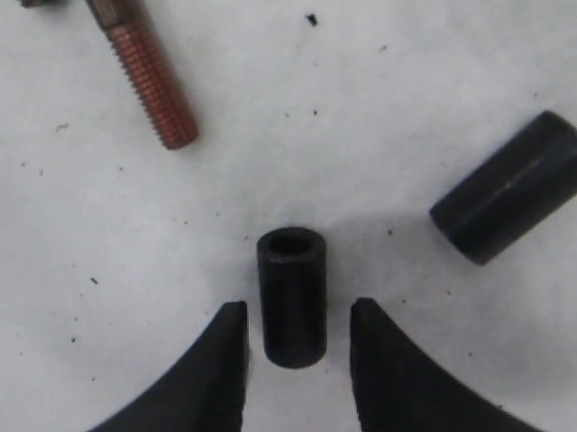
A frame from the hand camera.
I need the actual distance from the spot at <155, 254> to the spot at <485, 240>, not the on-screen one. roughly 9.1 centimetres
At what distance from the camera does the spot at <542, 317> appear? roughly 13.0 centimetres
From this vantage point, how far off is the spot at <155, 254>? roughly 13.1 centimetres
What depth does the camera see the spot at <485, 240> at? roughly 10.4 centimetres
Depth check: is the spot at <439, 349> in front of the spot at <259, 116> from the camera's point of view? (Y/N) N
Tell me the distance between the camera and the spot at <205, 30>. roughly 10.2 centimetres
